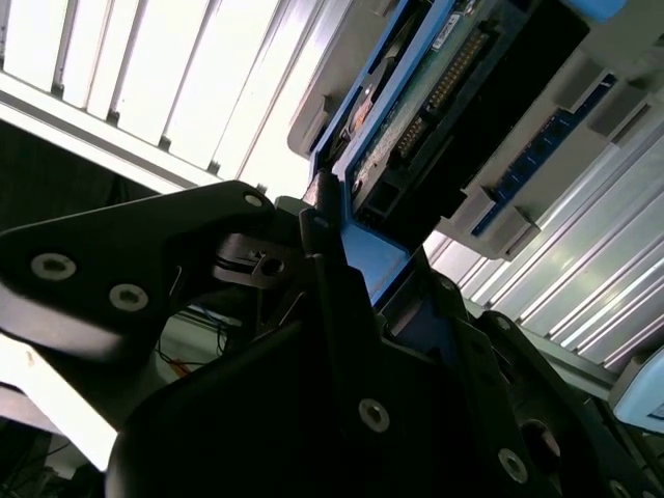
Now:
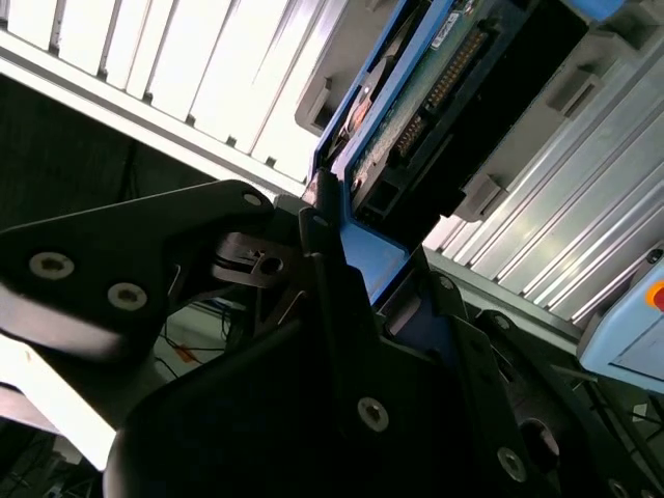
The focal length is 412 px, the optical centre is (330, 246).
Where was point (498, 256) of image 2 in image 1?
[523, 295]
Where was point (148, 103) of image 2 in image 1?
[114, 124]
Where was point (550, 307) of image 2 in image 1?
[579, 350]
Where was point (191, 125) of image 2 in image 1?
[165, 149]
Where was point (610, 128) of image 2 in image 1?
[662, 152]
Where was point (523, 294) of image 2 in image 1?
[549, 336]
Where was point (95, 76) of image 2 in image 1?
[50, 92]
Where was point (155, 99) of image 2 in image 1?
[121, 120]
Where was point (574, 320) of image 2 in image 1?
[606, 363]
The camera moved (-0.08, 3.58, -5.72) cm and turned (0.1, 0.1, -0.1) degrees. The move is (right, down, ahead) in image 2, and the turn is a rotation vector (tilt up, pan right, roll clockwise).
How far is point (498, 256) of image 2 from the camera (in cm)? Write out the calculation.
Same point in image 1: (523, 295)
Lens distortion: small
Corrected for the turn = (523, 295) rotated by (-0.1, -0.1, 0.1) degrees = (522, 296)
Shift in y = 296 - 256 = 40 px
Pixels from centre = 296 - 246 = 50 px
Depth = (focal length * move down - pixels from centre * move ahead) / shift = (412 * 3.58 - 50 * (-5.72)) / 40 = (1474.96 - (-286)) / 40 = 1760.96 / 40 = 44.0 cm
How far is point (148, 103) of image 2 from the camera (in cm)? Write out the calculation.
Same point in image 1: (114, 124)
Lens distortion: small
Corrected for the turn = (114, 124) rotated by (-0.1, -0.1, 0.1) degrees = (113, 124)
Shift in x = 113 - 148 = -35 px
Pixels from centre = 113 - 330 = -217 px
Depth = (focal length * move right - pixels from centre * move ahead) / shift = (412 * (-0.08) - (-217) * (-5.72)) / (-35) = (-32.96 - 1241.24) / (-35) = -1274.2 / (-35) = 36.4 cm
